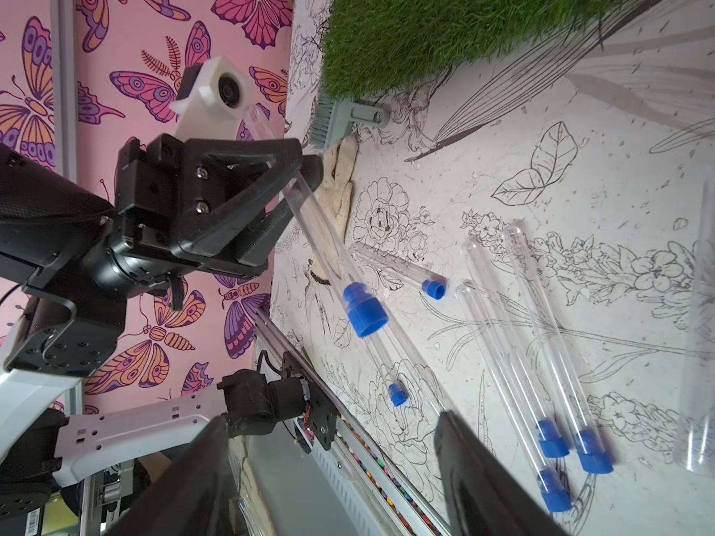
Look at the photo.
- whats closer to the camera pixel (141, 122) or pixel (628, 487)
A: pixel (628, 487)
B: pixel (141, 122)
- A
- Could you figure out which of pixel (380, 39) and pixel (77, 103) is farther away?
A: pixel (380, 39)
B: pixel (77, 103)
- B
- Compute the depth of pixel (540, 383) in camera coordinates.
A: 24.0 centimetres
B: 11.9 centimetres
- A
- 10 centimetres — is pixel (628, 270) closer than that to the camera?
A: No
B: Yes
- A
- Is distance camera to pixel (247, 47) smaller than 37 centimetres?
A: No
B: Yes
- A
